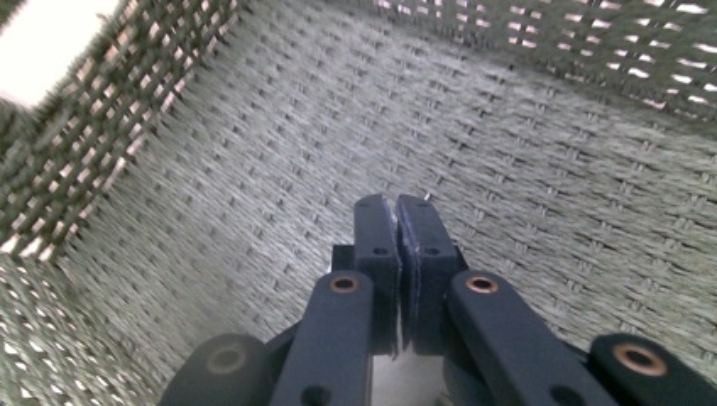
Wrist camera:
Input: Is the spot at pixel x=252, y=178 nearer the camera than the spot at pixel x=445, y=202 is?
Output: no
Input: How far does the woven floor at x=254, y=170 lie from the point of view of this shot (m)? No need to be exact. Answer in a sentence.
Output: The camera is separated from the woven floor at x=254, y=170 by 0.22 metres.
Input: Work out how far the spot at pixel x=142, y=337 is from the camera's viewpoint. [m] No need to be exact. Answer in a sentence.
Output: The spot at pixel x=142, y=337 is at a depth of 0.21 metres.
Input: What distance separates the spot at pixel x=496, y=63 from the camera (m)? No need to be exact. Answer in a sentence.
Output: Looking through the camera, the spot at pixel x=496, y=63 is about 0.20 metres away.
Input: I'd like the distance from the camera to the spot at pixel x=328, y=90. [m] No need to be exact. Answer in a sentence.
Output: Relative to the camera, the spot at pixel x=328, y=90 sits at a depth of 0.22 metres.
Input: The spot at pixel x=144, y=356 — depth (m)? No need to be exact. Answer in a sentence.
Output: The distance between the camera and the spot at pixel x=144, y=356 comes out to 0.21 metres.
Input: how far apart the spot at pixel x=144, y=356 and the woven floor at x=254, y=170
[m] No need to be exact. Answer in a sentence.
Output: A straight line from the spot at pixel x=144, y=356 to the woven floor at x=254, y=170 would be 0.12 metres long.
